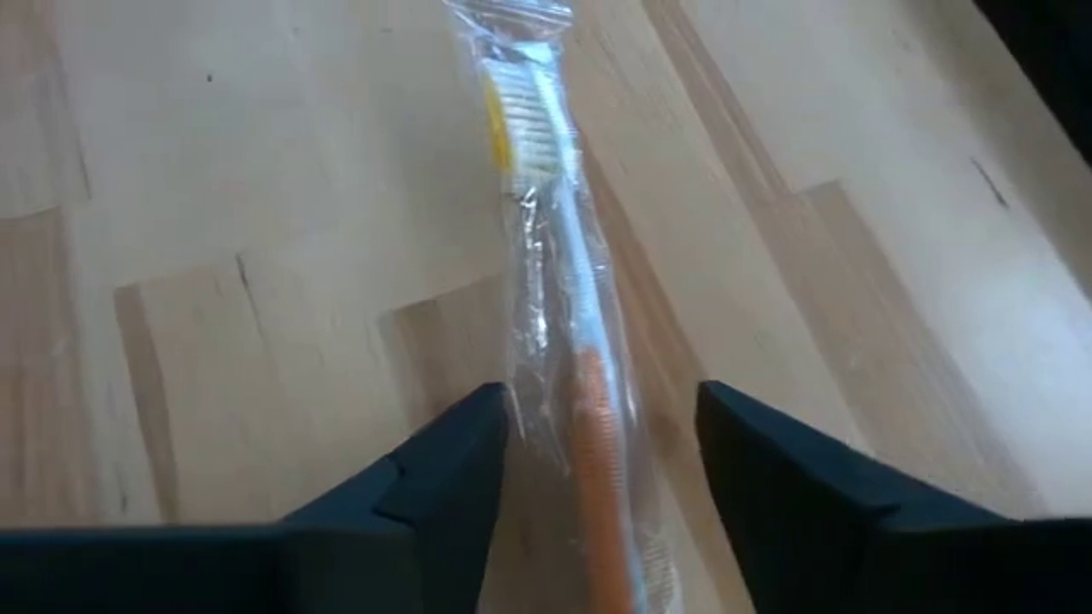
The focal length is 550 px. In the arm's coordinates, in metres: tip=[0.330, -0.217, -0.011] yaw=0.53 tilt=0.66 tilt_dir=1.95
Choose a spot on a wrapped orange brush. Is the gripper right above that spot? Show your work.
Wrapped orange brush: pixel (572, 376)
Spot straight below the gripper: (611, 398)
Gap right in the image ≈ -0.009 m
Gap up in the image ≈ 0.003 m
Image right, in the arm's axes = (cos(yaw), sin(yaw)) = (cos(0.53), sin(0.53)) = (0.863, 0.506)
Image up, in the arm's axes = (-sin(yaw), cos(yaw)) = (-0.506, 0.863)
Move = gap right × image right + gap up × image up = -0.009 × (0.863, 0.506) + 0.003 × (-0.506, 0.863) = (-0.009, -0.002) m
Goal = tip + move = (0.330, -0.217) + (-0.009, -0.002) = (0.321, -0.219) m
Distance to move = √((-0.009)² + (-0.002)²) = 0.009 m
Lined up (within 0.02 m)? 0.009 < 0.02, so yes
